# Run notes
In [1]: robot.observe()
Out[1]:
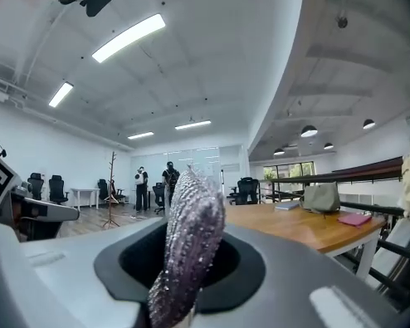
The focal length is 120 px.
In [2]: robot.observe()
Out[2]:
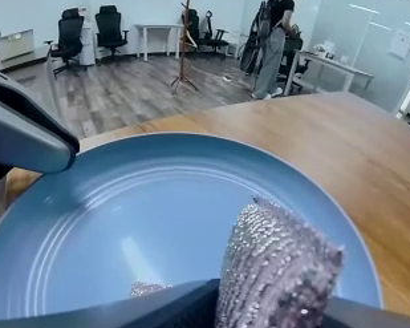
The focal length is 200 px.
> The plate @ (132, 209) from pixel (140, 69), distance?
386 cm
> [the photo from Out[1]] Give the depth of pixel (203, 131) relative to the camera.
498 cm
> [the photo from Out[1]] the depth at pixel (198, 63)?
251 cm
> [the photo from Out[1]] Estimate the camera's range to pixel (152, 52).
199 cm
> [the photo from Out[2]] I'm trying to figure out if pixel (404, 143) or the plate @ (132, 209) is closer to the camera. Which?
the plate @ (132, 209)
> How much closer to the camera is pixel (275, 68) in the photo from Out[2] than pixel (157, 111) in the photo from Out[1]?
172 cm
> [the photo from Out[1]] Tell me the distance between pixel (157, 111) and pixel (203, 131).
192 cm
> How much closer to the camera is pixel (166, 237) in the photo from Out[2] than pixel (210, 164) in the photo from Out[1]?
458 cm
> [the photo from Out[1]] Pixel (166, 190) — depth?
303 cm
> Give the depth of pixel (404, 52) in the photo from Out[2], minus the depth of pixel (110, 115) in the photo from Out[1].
-168 cm
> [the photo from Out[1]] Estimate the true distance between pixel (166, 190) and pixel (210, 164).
217 cm
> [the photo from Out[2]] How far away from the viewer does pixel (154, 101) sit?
234 cm
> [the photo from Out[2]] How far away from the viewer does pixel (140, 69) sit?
344 cm
